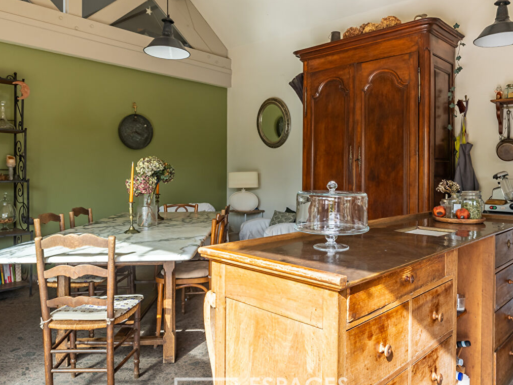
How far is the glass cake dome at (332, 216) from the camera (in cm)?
147.1
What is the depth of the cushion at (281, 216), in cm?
494.9
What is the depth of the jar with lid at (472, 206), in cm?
235.5
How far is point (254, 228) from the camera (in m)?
4.996
